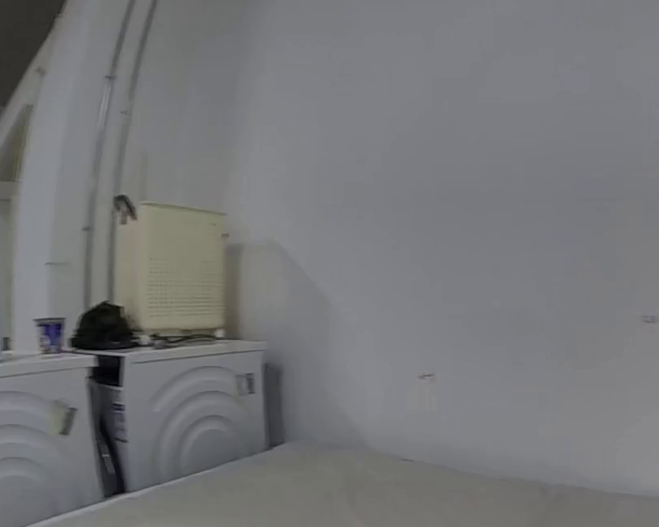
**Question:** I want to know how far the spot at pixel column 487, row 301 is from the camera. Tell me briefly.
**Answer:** About 1.24 m from the camera.

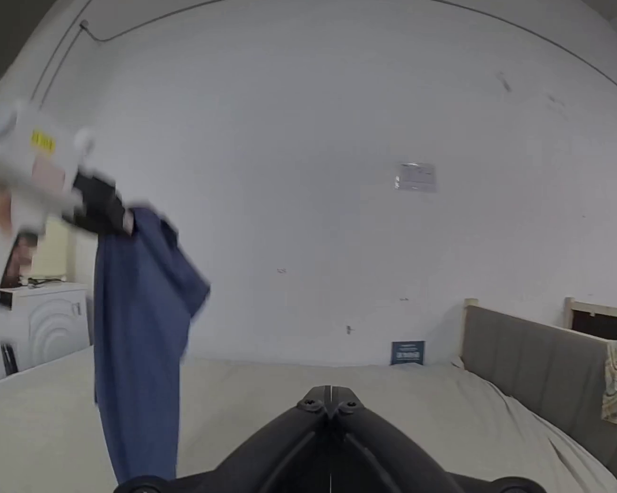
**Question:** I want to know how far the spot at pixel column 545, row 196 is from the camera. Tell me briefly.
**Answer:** About 1.22 m from the camera.

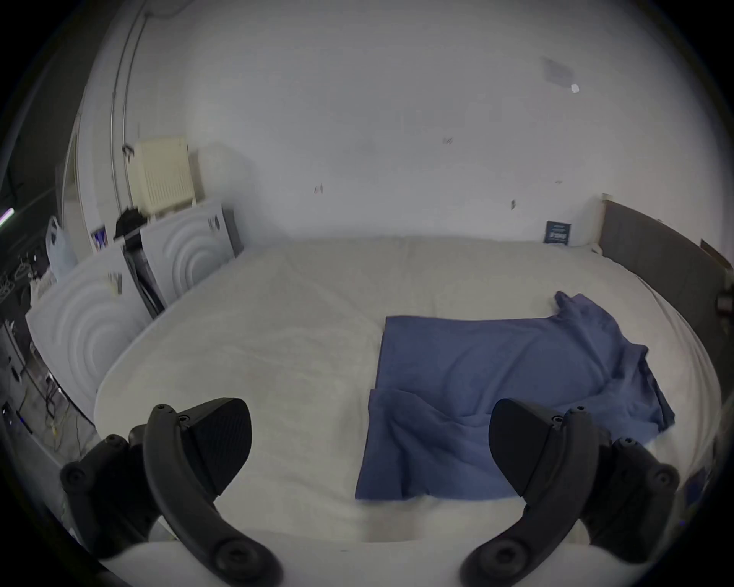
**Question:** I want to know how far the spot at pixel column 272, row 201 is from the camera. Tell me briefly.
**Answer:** About 1.10 m from the camera.

